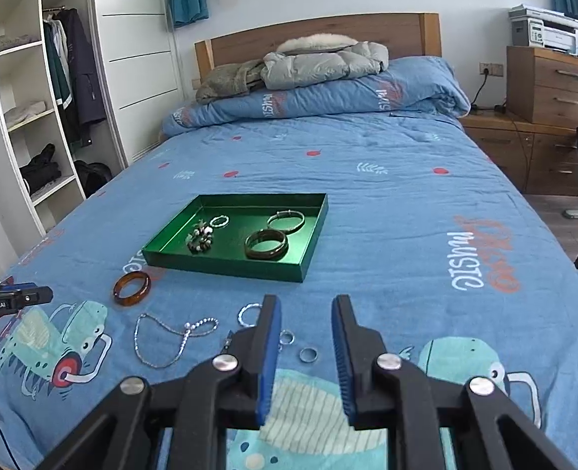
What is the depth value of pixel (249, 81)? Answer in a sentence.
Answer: From the look of it, pixel (249, 81) is 1.40 meters from the camera.
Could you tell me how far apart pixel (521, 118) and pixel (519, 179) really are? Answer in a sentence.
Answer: The real-world distance between pixel (521, 118) and pixel (519, 179) is approximately 0.36 meters.
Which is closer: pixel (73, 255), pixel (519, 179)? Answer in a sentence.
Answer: Out of pixel (73, 255) and pixel (519, 179), closest to the camera is pixel (73, 255).
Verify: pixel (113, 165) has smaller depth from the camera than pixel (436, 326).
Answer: No
